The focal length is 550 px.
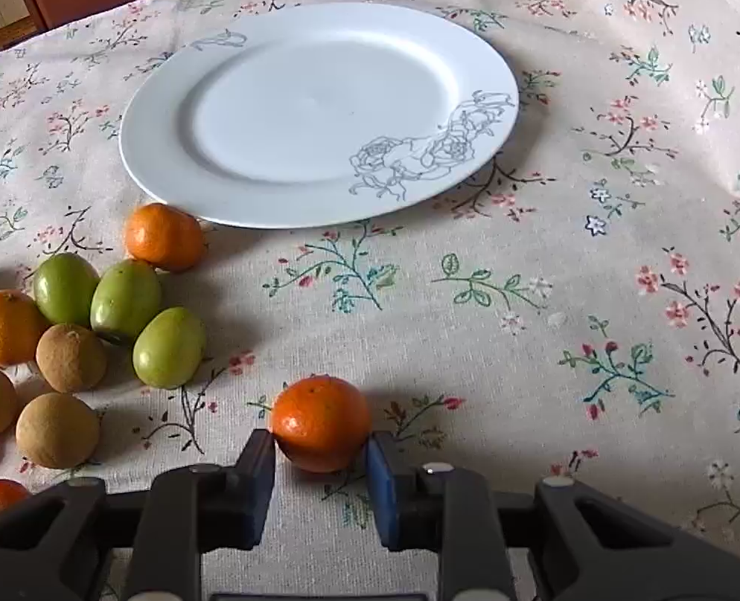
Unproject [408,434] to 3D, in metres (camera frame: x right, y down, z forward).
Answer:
(0.013, 0.043, 0.175)

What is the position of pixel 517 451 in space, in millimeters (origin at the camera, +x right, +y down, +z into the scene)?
(48, 48, 168)

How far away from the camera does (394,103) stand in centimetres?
27.1

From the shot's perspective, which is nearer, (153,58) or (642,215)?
(642,215)

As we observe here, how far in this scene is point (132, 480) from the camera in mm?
169

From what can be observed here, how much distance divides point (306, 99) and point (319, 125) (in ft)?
0.09

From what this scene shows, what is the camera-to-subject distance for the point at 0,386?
0.578 ft

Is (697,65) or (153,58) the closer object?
(697,65)

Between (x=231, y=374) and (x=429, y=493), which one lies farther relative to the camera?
(x=231, y=374)

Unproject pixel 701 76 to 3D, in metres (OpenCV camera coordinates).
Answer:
(0.184, -0.121, 0.245)

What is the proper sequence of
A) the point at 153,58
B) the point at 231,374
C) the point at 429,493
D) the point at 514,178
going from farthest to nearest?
the point at 153,58, the point at 514,178, the point at 231,374, the point at 429,493

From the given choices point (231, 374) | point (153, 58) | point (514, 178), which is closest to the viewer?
point (231, 374)

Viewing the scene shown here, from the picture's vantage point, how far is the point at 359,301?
20.9 centimetres

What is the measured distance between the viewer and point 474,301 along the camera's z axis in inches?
8.05

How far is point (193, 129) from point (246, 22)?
0.349 ft

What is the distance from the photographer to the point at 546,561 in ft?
0.26

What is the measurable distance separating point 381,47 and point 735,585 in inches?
12.41

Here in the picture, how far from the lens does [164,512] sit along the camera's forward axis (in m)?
0.08

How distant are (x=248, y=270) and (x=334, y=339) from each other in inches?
1.94

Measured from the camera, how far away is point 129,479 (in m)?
0.17

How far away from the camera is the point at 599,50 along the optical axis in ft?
0.98

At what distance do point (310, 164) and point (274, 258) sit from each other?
0.174ft

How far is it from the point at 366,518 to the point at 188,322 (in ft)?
0.30
